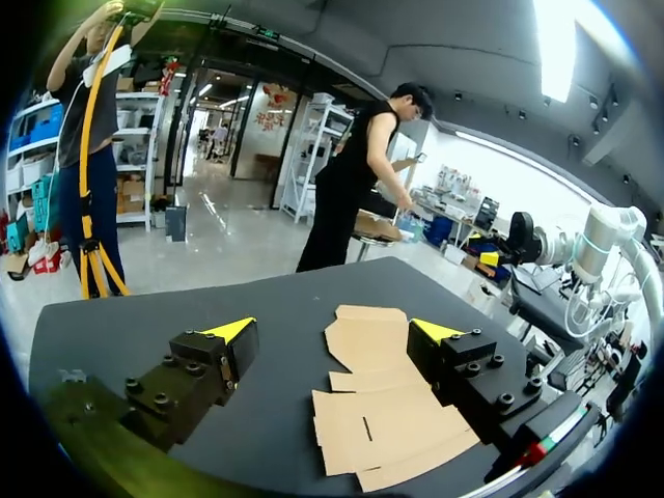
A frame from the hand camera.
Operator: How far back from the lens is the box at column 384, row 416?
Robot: 0.8 feet.
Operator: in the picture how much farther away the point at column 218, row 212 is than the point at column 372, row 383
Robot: 7.8 feet.
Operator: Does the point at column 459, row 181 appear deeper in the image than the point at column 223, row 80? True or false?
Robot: True.
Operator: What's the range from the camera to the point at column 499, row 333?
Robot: 1.7 feet.
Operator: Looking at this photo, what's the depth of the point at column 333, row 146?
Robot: 9.7 feet.
